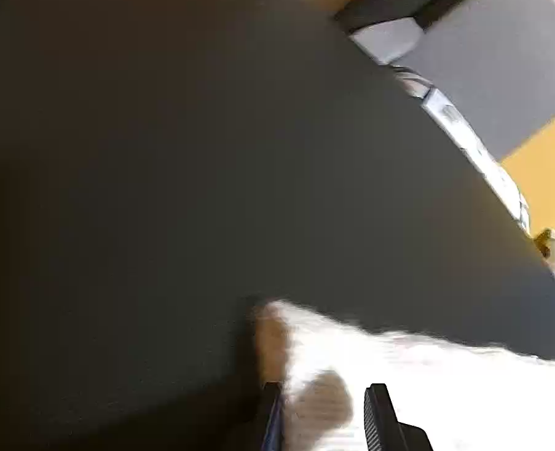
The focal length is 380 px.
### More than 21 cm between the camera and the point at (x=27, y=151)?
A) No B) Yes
A) No

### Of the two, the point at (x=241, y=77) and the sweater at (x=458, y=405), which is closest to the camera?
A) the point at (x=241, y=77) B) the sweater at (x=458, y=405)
B) the sweater at (x=458, y=405)

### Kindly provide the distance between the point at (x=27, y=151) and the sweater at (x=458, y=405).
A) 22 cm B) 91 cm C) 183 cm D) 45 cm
A) 22 cm

